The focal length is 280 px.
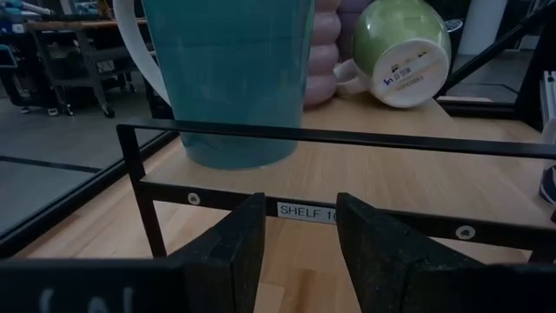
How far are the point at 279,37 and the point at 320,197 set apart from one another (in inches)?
3.20

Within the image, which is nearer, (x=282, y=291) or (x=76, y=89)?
(x=282, y=291)

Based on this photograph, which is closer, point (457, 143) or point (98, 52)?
point (457, 143)

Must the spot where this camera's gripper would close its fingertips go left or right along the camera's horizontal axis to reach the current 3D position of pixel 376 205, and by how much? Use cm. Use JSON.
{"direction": "right", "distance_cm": 3.5}

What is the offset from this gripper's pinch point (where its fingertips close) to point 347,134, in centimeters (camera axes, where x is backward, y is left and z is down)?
(-1.1, -1.9, -3.0)

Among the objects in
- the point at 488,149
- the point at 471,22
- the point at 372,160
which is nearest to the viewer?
the point at 488,149

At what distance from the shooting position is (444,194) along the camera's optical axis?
0.450ft

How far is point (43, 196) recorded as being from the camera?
6.420ft

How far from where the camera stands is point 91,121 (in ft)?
10.832

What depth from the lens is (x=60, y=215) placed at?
0.343 m

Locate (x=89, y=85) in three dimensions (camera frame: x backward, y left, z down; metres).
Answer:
(-3.394, 2.315, -0.898)

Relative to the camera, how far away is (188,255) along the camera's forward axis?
0.199 ft

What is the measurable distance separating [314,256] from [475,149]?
213 millimetres

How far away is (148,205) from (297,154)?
9.2 cm

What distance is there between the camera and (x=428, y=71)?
23.0 centimetres

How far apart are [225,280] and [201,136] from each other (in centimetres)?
11.4

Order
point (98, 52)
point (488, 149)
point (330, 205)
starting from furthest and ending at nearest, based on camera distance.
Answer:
1. point (98, 52)
2. point (330, 205)
3. point (488, 149)

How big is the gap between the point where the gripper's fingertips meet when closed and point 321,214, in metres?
0.028

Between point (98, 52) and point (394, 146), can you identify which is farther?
point (98, 52)

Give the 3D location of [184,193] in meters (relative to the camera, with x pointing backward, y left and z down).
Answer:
(-0.151, 0.051, 0.018)

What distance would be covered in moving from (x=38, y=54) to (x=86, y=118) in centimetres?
94.9

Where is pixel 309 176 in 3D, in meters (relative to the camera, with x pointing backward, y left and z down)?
(-0.155, -0.016, 0.009)

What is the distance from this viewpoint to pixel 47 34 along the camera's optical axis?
3.324m

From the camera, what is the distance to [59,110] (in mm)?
3567

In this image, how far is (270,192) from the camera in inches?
5.64

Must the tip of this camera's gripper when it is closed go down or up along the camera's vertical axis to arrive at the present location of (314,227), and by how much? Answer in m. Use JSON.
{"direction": "down", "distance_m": 0.060}

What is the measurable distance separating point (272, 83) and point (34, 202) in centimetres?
245.1
